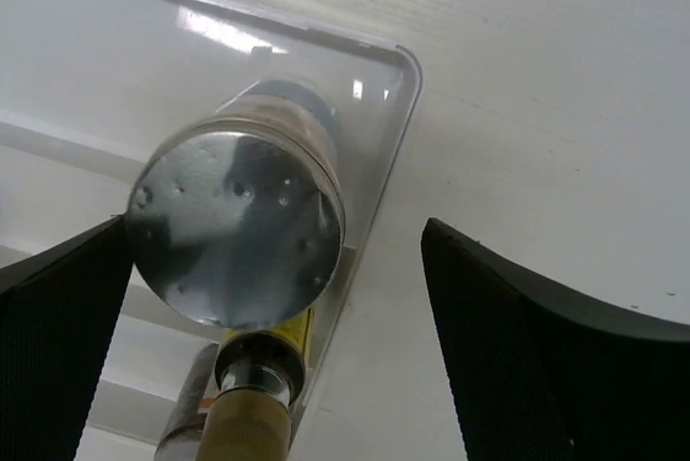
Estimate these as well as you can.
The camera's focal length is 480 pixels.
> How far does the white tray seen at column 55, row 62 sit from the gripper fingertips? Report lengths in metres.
0.191
